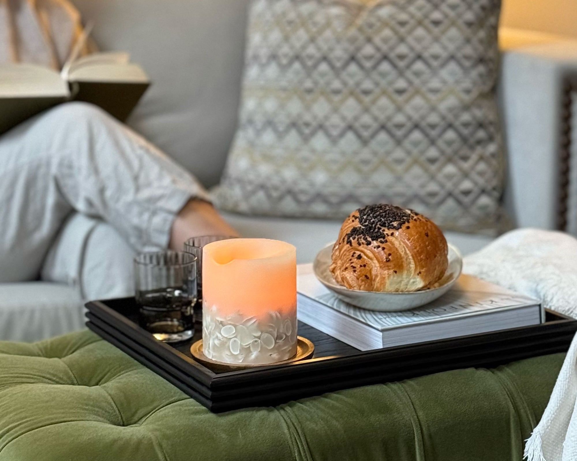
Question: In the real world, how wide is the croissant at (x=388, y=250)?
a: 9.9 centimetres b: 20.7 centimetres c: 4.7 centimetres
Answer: a

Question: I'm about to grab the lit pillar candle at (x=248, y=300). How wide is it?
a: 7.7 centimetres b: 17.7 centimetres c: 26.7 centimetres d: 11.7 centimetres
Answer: a

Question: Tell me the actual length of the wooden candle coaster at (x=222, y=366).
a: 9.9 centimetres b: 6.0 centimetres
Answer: a

